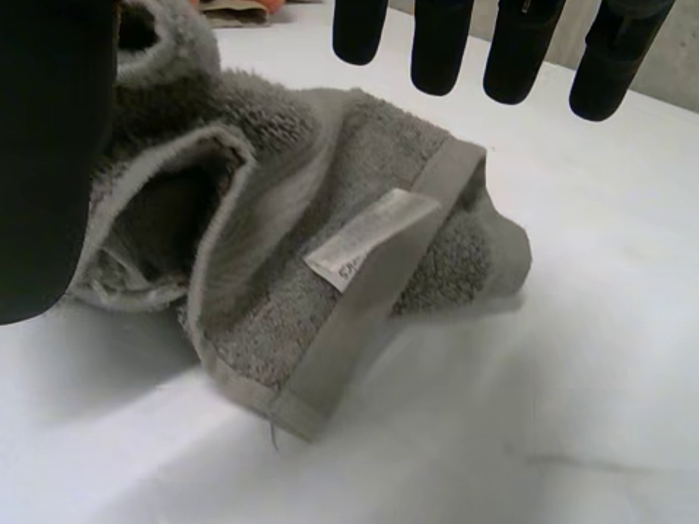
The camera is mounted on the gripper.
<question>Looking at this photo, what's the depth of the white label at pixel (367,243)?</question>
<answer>about 22.0 cm</answer>
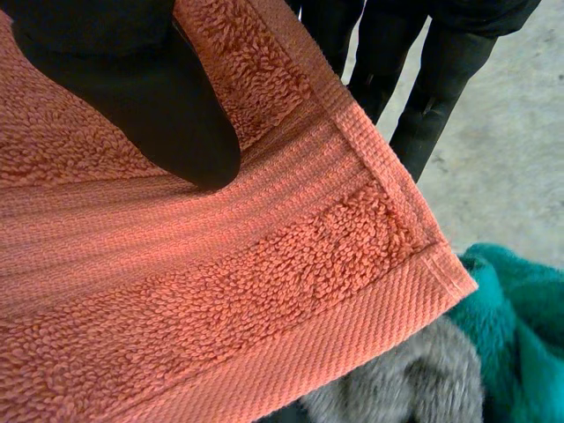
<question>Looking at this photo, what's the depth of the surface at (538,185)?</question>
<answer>about 45.1 cm</answer>
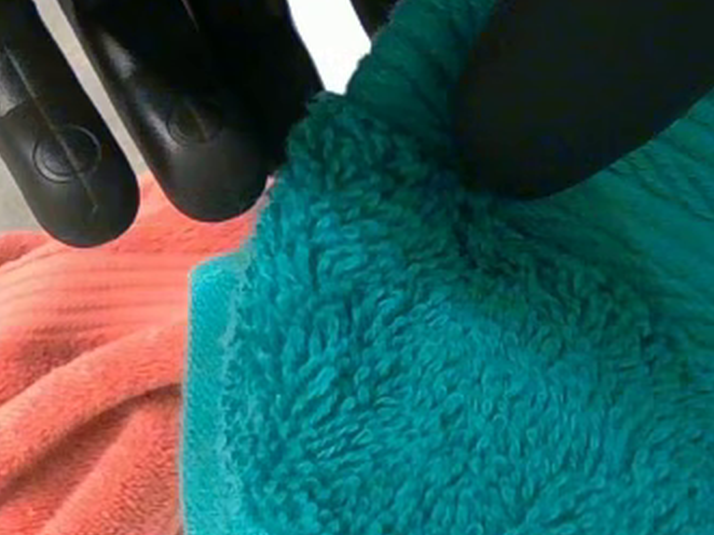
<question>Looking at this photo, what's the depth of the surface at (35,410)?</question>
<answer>about 26.0 cm</answer>
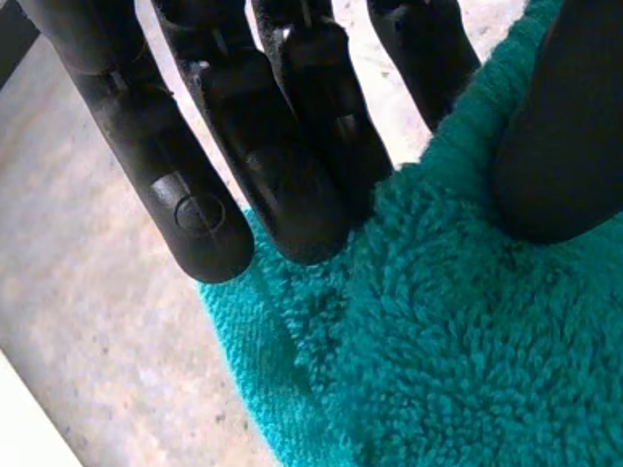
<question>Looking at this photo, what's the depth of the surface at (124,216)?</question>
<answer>about 88.4 cm</answer>
